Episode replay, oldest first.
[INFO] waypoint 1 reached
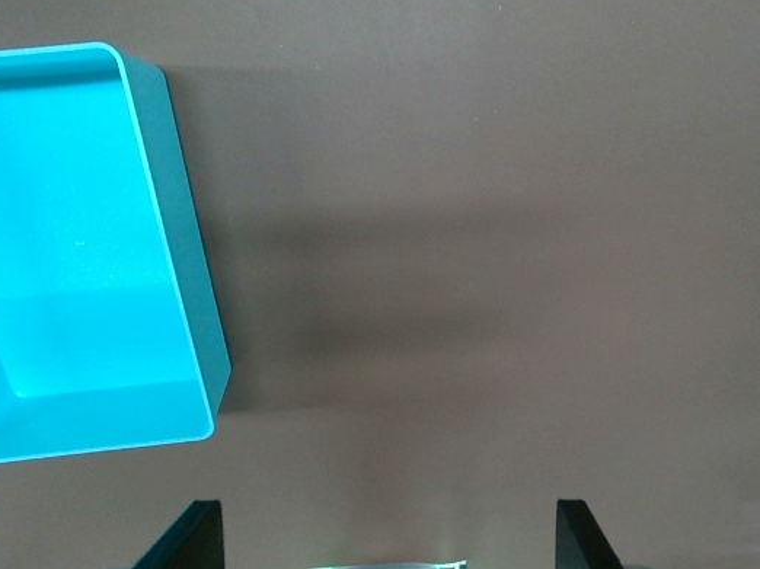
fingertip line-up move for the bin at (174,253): 7.4in to the left and 2.8in up.
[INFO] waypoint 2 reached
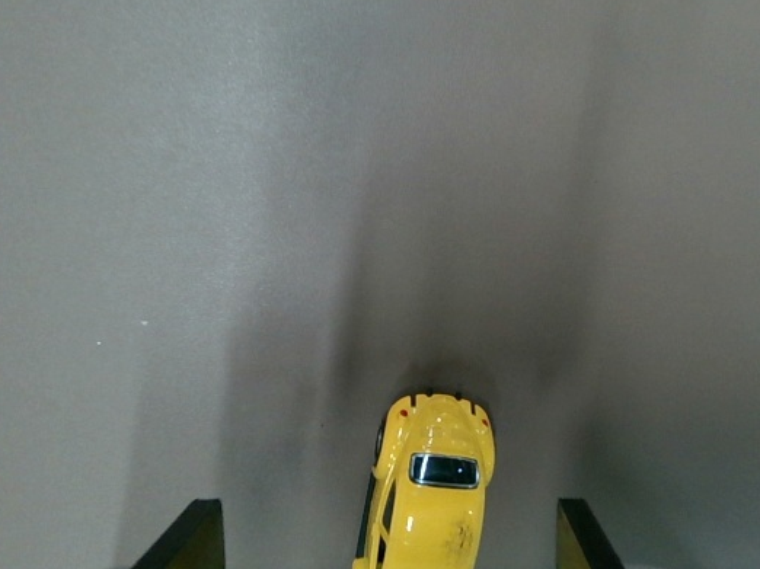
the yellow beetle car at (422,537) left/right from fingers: 0.4in to the right.
